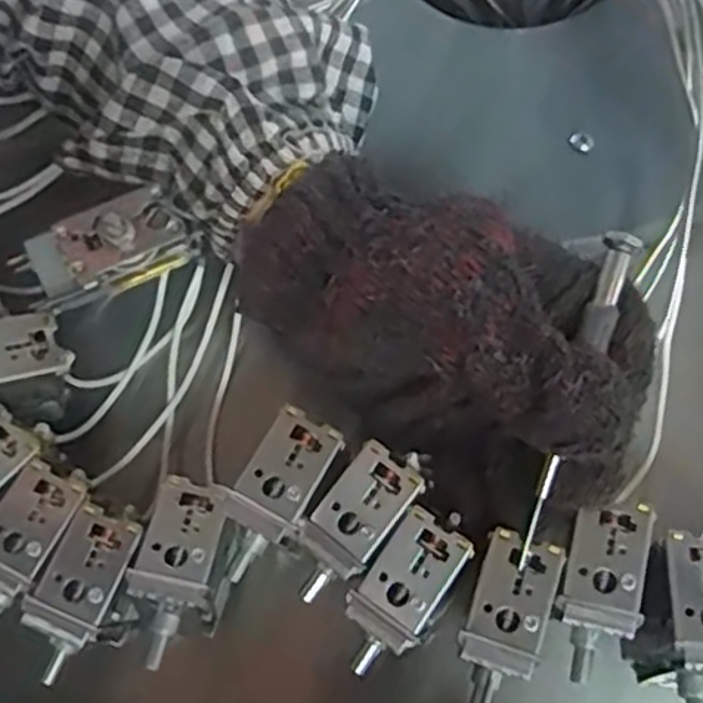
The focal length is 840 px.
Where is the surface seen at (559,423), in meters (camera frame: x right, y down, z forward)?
(0.055, 0.019, 0.219)

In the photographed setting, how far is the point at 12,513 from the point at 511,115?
24.2 cm

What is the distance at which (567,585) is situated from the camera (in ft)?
0.78

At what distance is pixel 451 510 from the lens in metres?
0.26

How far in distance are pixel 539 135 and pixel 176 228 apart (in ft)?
0.52

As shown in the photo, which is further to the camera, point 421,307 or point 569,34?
point 569,34

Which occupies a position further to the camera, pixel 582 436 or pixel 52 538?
pixel 52 538

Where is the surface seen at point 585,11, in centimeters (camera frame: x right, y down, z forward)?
(10.0, -14.5, 35.5)

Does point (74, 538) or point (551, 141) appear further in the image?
point (551, 141)

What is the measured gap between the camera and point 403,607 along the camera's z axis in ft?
0.79

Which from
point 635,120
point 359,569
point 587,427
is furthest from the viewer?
point 635,120

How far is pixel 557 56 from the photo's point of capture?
0.35 meters

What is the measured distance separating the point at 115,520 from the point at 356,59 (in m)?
0.17

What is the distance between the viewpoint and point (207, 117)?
250 mm

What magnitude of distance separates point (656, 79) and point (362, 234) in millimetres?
173

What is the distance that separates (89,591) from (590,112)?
0.26 m

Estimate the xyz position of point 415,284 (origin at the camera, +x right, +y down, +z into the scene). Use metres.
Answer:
(0.018, -0.018, 0.228)

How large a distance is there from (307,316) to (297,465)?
0.148 ft

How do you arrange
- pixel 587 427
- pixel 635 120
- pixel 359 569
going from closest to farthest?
pixel 587 427, pixel 359 569, pixel 635 120

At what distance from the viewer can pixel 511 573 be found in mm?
240

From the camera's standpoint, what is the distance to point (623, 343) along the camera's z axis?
23.5cm

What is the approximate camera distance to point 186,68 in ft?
0.80

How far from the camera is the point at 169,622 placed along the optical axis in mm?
252
